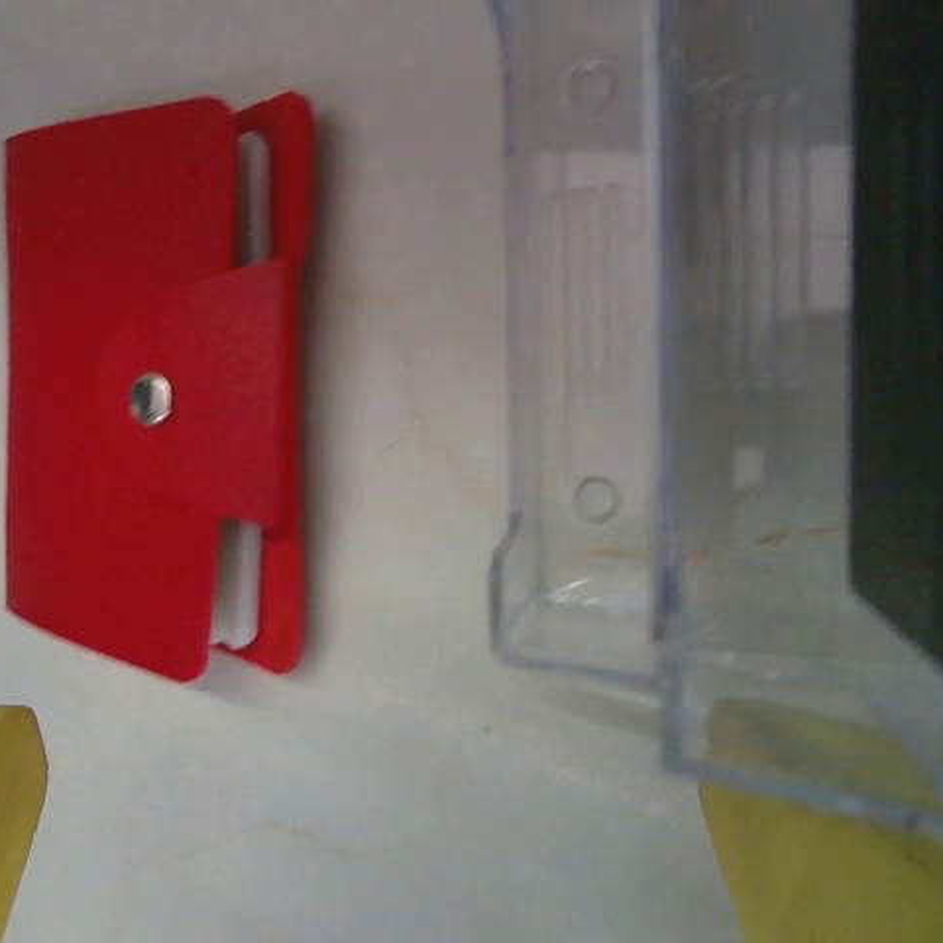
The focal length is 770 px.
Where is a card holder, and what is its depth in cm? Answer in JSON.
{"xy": [162, 384], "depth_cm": 14.2}
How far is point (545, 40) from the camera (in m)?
0.12
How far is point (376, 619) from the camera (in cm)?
14.3
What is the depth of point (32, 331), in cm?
16.5
